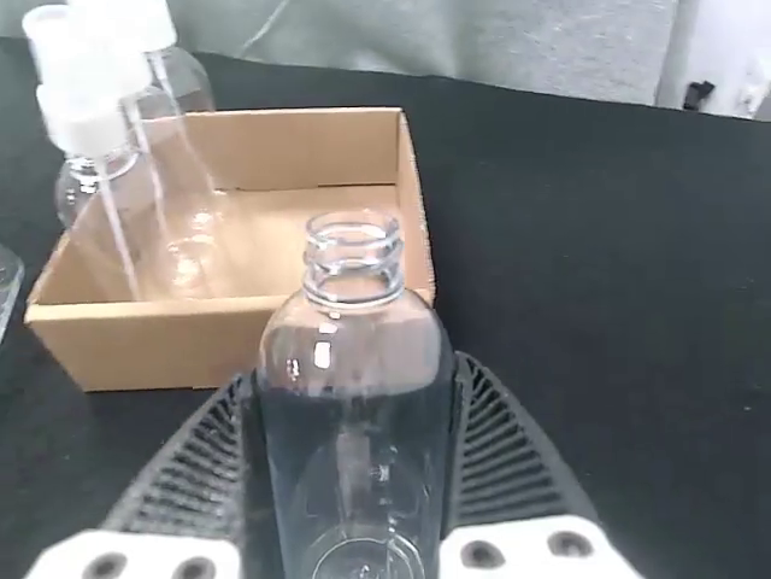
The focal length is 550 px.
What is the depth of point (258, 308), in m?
0.209
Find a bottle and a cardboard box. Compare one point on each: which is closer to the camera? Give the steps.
Bottle: pixel (357, 367), depth: about 10.2 cm
Cardboard box: pixel (290, 165), depth: about 32.4 cm
Compare the depths: 10.2 < 32.4
Answer: bottle
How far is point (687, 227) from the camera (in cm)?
29.6
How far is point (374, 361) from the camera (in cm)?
10.2
